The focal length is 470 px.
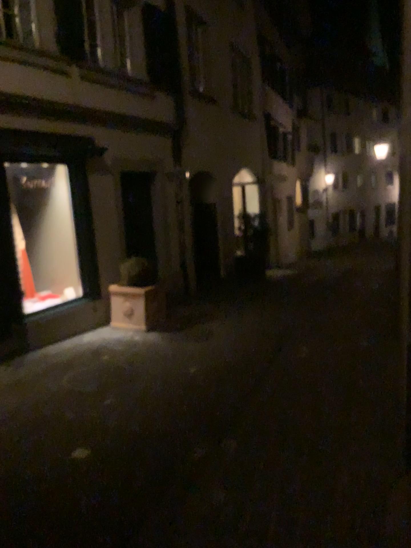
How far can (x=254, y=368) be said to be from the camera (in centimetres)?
428

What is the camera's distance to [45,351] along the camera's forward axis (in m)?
4.98

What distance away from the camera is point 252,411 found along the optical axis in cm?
338

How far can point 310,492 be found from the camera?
236 centimetres

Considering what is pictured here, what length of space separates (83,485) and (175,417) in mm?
903

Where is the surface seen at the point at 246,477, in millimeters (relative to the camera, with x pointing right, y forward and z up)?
(228, 2555, -1148)

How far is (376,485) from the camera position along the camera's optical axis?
2373mm

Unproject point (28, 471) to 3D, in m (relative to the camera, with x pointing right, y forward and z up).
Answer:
(-1.02, 2.70, -1.17)

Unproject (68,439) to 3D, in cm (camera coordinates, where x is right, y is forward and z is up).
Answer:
(-89, 306, -112)

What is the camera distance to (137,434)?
121 inches

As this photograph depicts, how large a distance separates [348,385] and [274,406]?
2.29 ft

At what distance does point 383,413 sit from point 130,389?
195 centimetres

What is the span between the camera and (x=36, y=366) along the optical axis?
451 cm

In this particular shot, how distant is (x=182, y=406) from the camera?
349 cm

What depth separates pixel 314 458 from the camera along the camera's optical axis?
8.75ft
